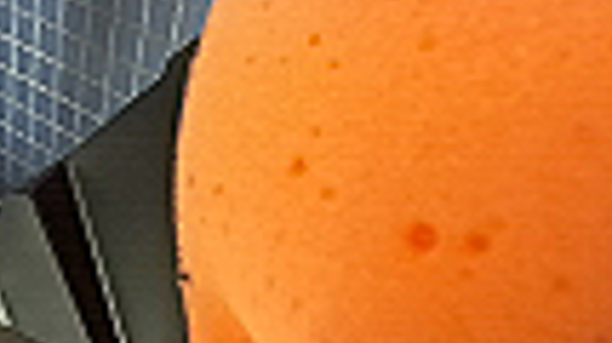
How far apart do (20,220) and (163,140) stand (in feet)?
0.602

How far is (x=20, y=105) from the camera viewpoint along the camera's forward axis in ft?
2.734

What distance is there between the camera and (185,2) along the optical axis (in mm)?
641

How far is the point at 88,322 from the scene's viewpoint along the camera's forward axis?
1.452ft

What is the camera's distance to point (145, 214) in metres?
0.418

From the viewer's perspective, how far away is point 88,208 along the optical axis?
1.553 ft

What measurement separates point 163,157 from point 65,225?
144 mm

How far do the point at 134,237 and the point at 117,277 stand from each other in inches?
2.03

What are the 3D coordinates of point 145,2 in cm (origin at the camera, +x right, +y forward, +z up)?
(-21.3, 66.7, 22.3)

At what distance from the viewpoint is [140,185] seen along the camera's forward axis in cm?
42.1

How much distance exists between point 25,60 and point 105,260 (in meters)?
0.499

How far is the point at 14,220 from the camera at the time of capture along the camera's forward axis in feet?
1.517

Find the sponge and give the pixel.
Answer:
[454,191]

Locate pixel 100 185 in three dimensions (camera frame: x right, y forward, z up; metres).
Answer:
(-0.195, 0.462, -0.014)

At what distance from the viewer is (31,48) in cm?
78.4
